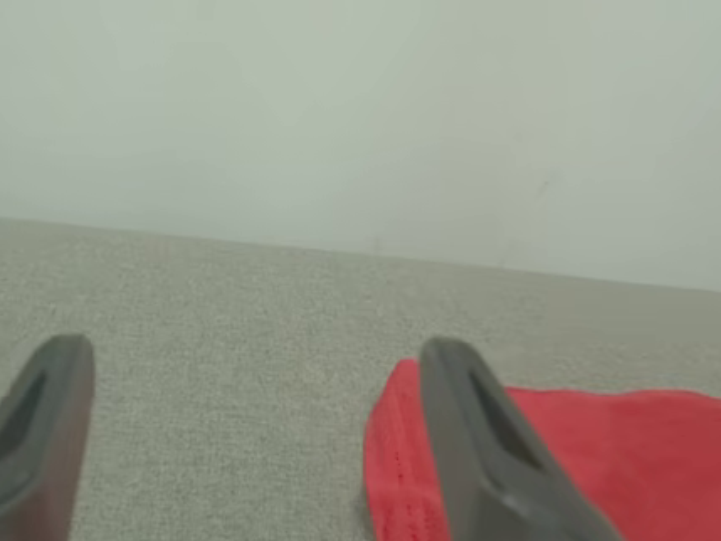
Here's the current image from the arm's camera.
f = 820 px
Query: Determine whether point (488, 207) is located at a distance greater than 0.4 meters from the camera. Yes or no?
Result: Yes
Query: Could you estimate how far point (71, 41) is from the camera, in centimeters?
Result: Close to 56.3 centimeters.
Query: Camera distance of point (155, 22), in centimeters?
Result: It's 56.8 centimeters away.
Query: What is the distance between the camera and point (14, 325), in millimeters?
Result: 328 millimeters, roughly.
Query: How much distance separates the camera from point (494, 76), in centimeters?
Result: Its depth is about 62.3 centimeters.
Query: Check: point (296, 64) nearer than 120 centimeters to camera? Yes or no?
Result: Yes
